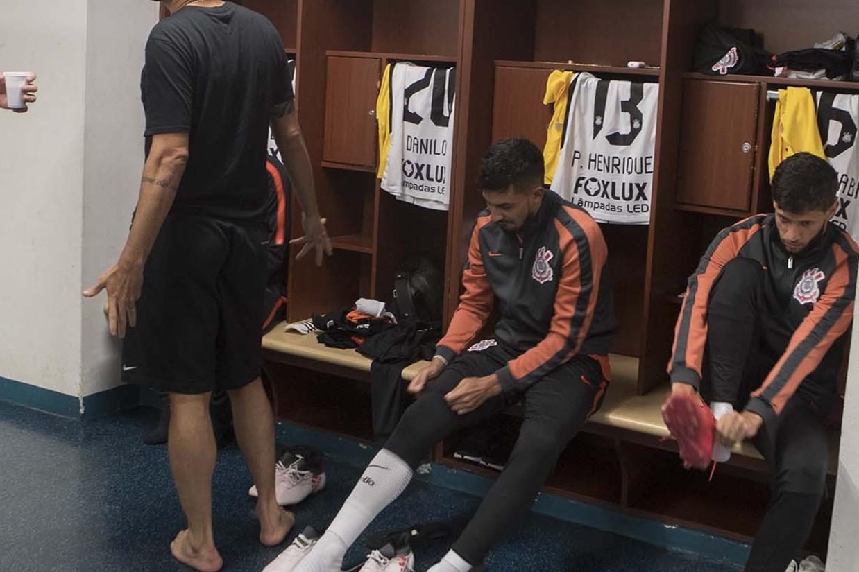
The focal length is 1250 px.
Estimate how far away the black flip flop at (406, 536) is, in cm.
322.9
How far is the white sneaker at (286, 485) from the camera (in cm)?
350.6
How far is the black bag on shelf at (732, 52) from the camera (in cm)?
338.7
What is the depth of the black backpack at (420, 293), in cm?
384.0
